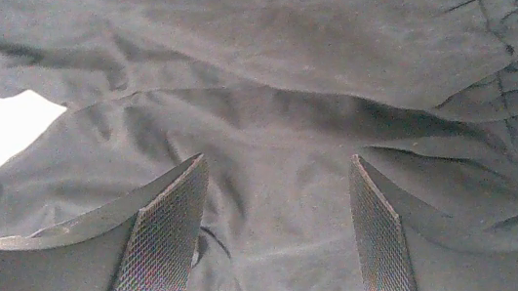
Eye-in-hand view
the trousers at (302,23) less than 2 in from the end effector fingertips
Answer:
no
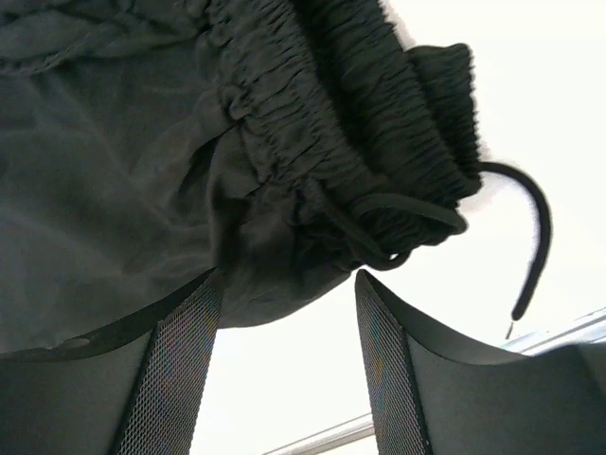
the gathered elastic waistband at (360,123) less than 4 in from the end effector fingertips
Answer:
yes
